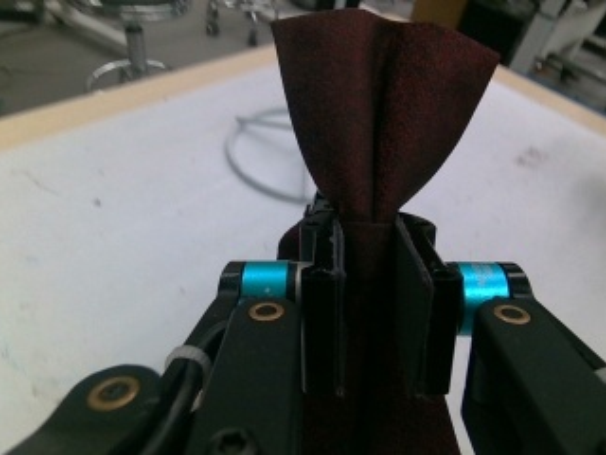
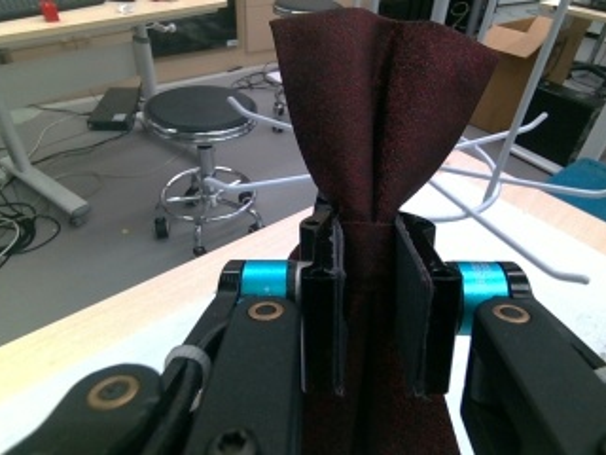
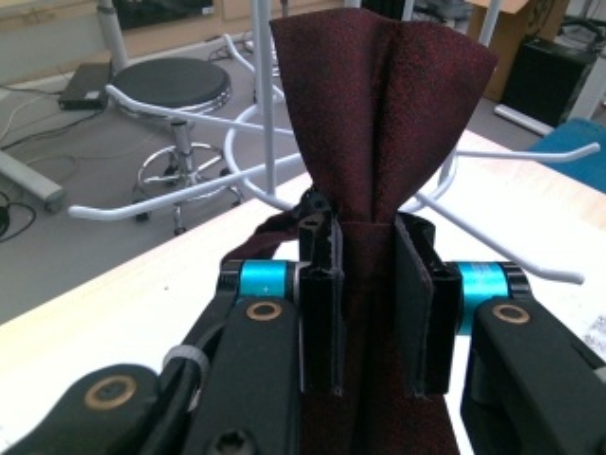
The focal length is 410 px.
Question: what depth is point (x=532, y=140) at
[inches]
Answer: Approximately 77.4 inches

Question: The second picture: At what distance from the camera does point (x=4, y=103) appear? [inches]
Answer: Approximately 56.9 inches

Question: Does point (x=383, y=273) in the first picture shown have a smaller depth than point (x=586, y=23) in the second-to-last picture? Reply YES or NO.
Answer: YES

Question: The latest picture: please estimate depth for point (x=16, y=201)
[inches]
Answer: Approximately 58.6 inches

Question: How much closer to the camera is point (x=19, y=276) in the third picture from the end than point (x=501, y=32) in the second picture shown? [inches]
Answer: 71.7 inches

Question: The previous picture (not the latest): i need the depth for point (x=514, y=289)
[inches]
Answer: Approximately 2.9 inches

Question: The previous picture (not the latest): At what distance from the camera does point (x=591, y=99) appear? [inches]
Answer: Approximately 74.6 inches

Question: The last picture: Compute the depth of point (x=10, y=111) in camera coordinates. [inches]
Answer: Approximately 78.0 inches

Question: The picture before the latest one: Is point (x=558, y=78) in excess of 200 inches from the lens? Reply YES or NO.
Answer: NO

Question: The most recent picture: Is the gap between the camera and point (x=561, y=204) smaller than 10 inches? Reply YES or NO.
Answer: NO

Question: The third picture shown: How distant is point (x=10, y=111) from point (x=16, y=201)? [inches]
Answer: Approximately 30.0 inches

